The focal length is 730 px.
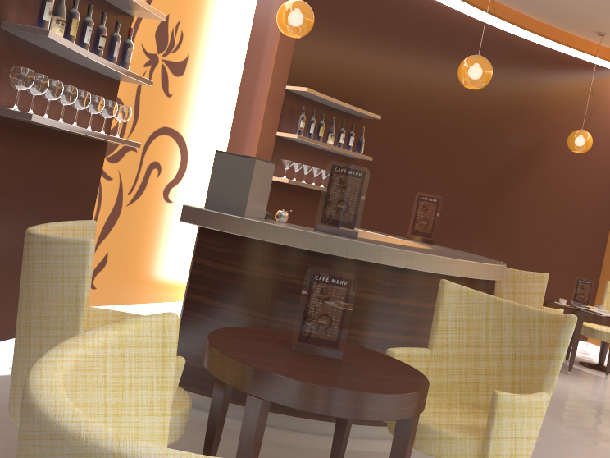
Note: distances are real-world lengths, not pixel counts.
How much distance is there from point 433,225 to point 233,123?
114 inches

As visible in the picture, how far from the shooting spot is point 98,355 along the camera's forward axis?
115 centimetres

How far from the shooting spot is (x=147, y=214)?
6.63 meters

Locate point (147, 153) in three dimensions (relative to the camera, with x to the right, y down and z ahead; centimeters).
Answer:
(-141, -68, 646)

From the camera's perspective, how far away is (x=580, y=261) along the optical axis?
991 centimetres

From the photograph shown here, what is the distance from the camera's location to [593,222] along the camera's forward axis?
9913 millimetres

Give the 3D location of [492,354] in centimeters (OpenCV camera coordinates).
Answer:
(89, 59, 348)

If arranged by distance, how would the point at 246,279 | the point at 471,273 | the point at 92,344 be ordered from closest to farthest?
the point at 92,344
the point at 246,279
the point at 471,273

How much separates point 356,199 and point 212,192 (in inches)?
32.5

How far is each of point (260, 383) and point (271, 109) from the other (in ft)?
15.6

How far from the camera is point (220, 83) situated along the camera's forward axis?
7186mm

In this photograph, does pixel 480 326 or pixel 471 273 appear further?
pixel 471 273

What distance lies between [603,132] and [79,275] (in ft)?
29.7

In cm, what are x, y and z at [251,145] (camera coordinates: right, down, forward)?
(-58, -91, 788)

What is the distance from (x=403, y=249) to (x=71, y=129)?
1971 millimetres

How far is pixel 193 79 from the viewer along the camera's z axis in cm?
682

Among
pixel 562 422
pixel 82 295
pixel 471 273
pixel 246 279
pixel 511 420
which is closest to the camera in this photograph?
pixel 82 295

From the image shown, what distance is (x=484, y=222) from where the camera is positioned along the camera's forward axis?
9.19m

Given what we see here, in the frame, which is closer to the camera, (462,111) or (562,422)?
(562,422)

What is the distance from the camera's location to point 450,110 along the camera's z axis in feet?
28.4

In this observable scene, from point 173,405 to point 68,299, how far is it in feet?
1.93

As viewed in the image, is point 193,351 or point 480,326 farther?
point 193,351

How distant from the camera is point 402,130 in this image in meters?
8.27
